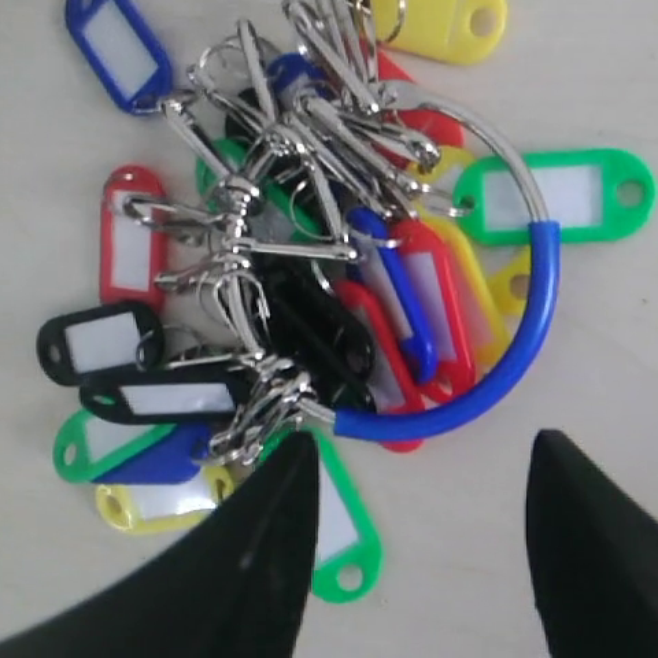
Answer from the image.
- Must the end effector translate rightward to align with the blue tag located at (111, 34)?
1. No
2. Yes
- 1. No
- Robot, how far up or down in your own frame do you need to shift to line up with the blue tag located at (111, 34)?
1. 0.075 m down
2. 0.075 m up
- 2. 0.075 m up
- Let me know the depth of the blue tag located at (111, 34).
1. 0.200 m
2. 0.107 m
- 1. 0.200 m
